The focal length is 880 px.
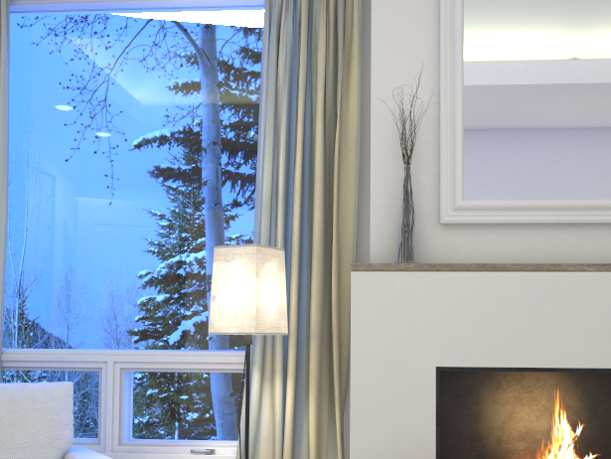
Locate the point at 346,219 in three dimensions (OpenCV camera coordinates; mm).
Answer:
(161, -40, 3484)

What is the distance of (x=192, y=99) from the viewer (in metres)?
3.77

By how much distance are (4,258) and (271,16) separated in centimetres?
148

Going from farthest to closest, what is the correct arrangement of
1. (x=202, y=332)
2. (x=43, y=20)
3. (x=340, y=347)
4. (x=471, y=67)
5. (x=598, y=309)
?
(x=43, y=20) → (x=202, y=332) → (x=340, y=347) → (x=471, y=67) → (x=598, y=309)

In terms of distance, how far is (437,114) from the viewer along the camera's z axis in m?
3.17

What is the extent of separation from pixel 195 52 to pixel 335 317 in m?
1.29

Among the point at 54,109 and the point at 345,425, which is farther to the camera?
the point at 54,109

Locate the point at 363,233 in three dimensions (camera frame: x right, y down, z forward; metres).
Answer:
(0.23, 0.02, 3.53)

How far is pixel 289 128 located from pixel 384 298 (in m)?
0.91

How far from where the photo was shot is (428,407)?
2.94m

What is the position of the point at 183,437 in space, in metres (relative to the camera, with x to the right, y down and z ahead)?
(-0.49, 0.84, 3.53)

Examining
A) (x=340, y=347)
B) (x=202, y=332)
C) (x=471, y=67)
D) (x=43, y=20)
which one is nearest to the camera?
(x=471, y=67)

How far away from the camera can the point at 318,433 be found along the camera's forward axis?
3367mm

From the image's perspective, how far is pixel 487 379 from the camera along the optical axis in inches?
133

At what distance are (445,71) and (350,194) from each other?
2.07 feet

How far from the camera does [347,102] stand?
11.6ft

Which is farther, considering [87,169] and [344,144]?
[87,169]

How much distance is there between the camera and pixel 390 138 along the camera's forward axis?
10.4 feet

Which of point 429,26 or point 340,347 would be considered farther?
point 340,347

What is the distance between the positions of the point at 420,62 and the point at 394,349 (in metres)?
1.04

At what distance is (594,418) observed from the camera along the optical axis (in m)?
3.31

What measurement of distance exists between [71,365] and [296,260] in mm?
1040

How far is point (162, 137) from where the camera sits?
12.3 feet
